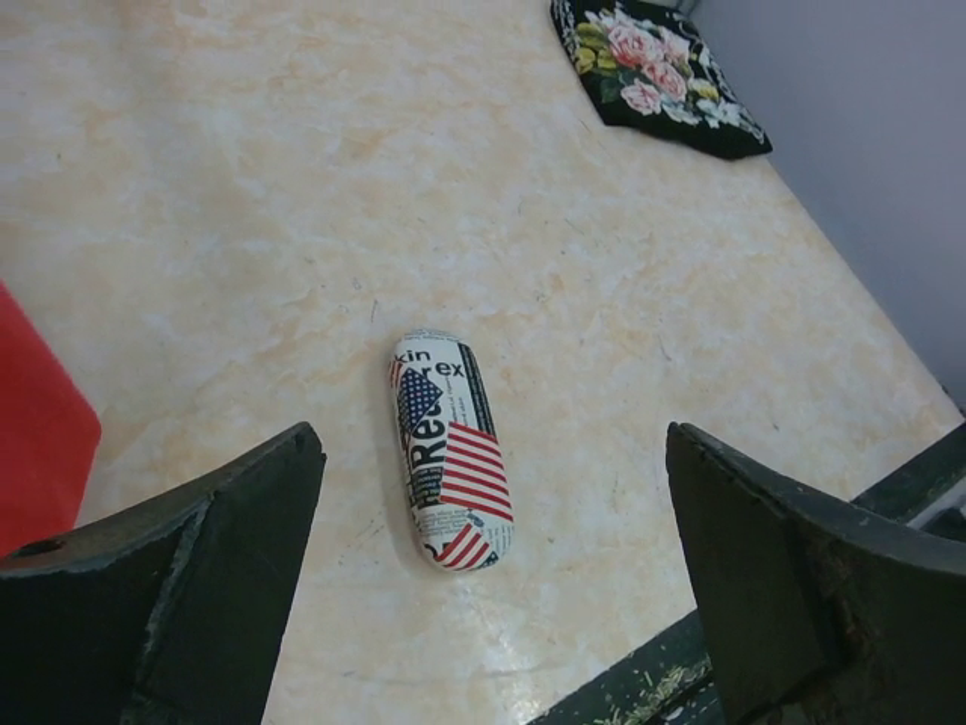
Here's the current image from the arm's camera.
**Question:** Would you mind estimating how wide the flag-print case is in millimeters? Use a full sentence.
**Answer:** To fit around the flag-print case, the fingers should spread 62mm.

**Question:** Roughly how long would you say the flag-print case is in millimeters? Use a full sentence.
**Answer:** Lengthwise, the flag-print case comes in at around 155mm.

**Question:** distance from camera to the flag-print case in millimeters? Use a full sentence.
**Answer:** The flag-print case sits 349mm from the camera.

